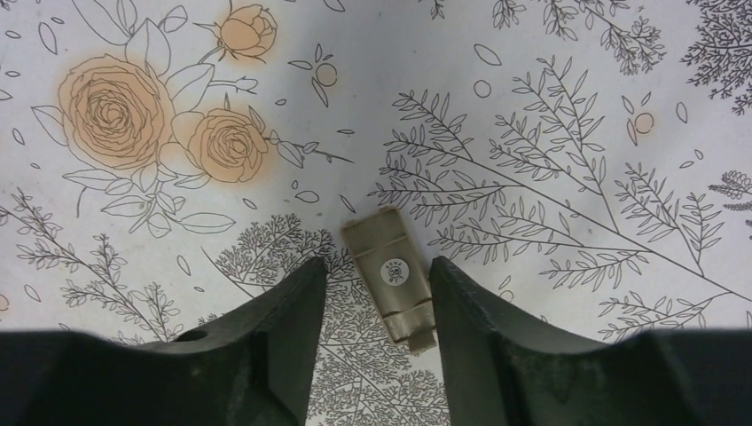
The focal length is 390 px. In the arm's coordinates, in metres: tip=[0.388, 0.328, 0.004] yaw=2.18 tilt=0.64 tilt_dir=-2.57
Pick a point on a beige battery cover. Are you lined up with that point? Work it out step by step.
Beige battery cover: at (377, 239)
Where the gripper would land if lowered vertically: (377, 262)
Error right in the picture ≈ 0.000 m
Error up in the picture ≈ 0.009 m
Picture right, in the arm's axes = (cos(yaw), sin(yaw)) = (cos(2.18), sin(2.18)) = (-0.572, 0.820)
Picture up, in the arm's axes = (-sin(yaw), cos(yaw)) = (-0.820, -0.572)
Move = error right · picture right + error up · picture up = 0.000 · (-0.572, 0.820) + 0.009 · (-0.820, -0.572) = (-0.007, -0.005) m
Target = tip + move = (0.388, 0.328) + (-0.007, -0.005) = (0.381, 0.323) m
Length of the move = √((-0.007)² + (-0.005)²) = 0.009 m
Lined up (within 0.02 m)? 0.009 < 0.02, so yes
